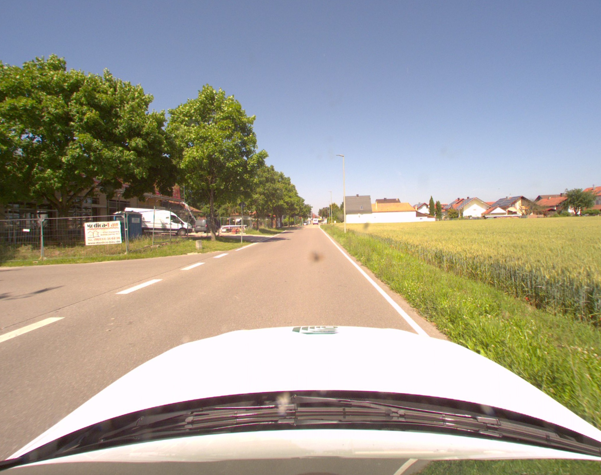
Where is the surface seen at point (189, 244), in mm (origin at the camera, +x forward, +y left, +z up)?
(16357, 6342, -361)

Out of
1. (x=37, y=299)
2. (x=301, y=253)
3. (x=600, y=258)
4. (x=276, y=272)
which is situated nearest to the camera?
(x=600, y=258)

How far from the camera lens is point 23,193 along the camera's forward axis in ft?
47.4

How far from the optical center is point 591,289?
152 inches

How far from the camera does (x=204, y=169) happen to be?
1948cm

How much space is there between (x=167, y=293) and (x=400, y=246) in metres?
9.88

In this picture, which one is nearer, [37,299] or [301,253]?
[37,299]

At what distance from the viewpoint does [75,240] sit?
54.9ft

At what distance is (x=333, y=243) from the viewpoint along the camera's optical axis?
63.7 feet

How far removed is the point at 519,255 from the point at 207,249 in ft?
44.2

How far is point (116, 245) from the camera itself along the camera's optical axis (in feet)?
48.4

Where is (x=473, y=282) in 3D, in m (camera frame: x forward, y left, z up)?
(6.17, -3.88, -0.98)

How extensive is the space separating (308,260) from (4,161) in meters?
14.0

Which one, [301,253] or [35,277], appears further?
[301,253]

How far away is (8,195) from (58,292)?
11.6 metres

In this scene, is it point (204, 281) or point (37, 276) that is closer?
point (204, 281)

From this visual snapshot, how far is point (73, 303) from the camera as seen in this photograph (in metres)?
5.81

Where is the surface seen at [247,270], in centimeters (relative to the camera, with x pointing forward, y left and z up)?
(893, 164, -102)

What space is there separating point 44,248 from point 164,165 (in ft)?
25.2

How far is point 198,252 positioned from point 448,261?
11.4 metres

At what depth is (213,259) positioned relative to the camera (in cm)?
1211

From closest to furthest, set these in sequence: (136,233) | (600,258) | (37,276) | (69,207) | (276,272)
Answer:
(600,258)
(276,272)
(37,276)
(69,207)
(136,233)

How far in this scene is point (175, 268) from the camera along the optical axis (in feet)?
32.3
